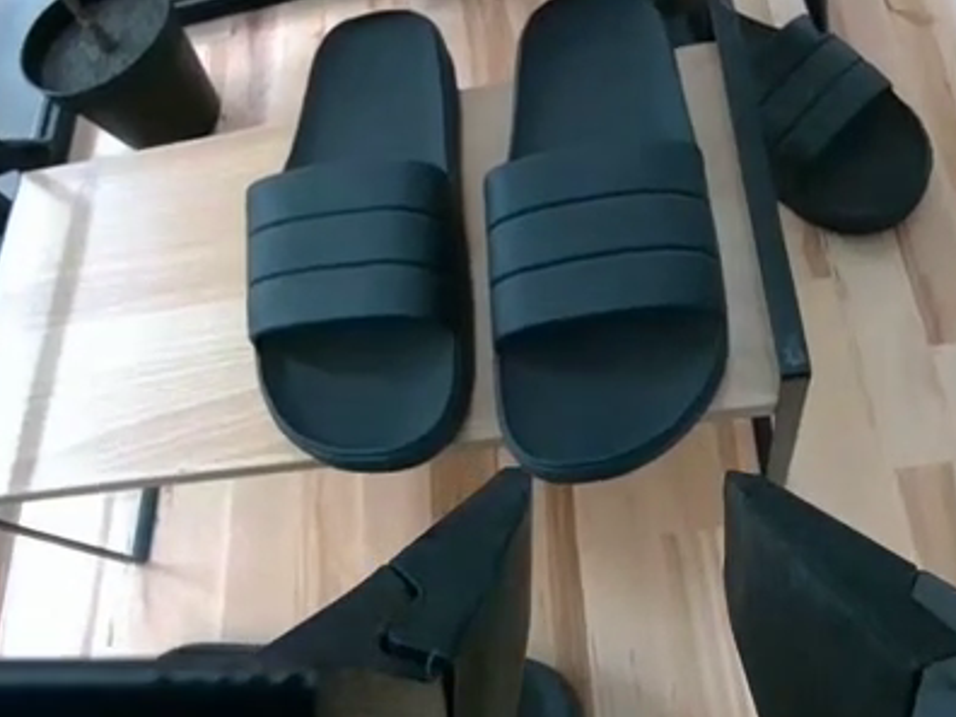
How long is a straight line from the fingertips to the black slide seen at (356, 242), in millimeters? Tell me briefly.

About 235 mm.

